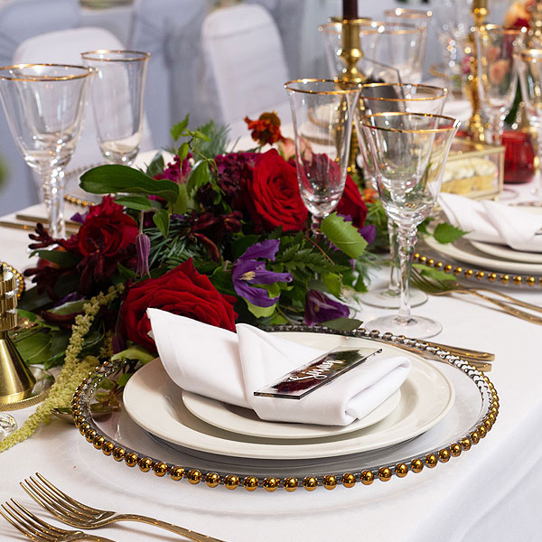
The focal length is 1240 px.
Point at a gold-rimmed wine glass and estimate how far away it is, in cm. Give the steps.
Pixel: (384, 105)
Endpoints: (387, 307), (400, 83)
Span in pixels = sqrt((400 - 387)^2 + (307 - 83)^2) = 224 px
Actual span ≈ 23.8 cm
Depth = focal length * actual span / span in pixels = 1240 * 23.8 / 224 = 131.8 cm
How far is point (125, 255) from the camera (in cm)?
115.8
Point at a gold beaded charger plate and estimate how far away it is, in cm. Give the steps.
Pixel: (295, 473)
Endpoints: (82, 444), (494, 419)
Span in pixels = sqrt((494 - 82)^2 + (444 - 419)^2) = 413 px
Actual span ≈ 30.8 cm
Depth = focal length * actual span / span in pixels = 1240 * 30.8 / 413 = 92.5 cm
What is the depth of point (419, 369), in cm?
102.4
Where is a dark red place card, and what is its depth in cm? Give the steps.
Pixel: (317, 373)
Endpoints: (255, 395), (381, 349)
Span in pixels = sqrt((381 - 255)^2 + (395 - 349)^2) = 134 px
Actual span ≈ 10.5 cm
Depth = focal length * actual span / span in pixels = 1240 * 10.5 / 134 = 97.2 cm
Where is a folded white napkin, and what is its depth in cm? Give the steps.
Pixel: (263, 367)
Endpoints: (156, 345), (389, 396)
Span in pixels = sqrt((389 - 156)^2 + (396 - 345)^2) = 239 px
Actual span ≈ 18.7 cm
Depth = focal length * actual span / span in pixels = 1240 * 18.7 / 239 = 97.0 cm
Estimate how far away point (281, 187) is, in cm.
123.4
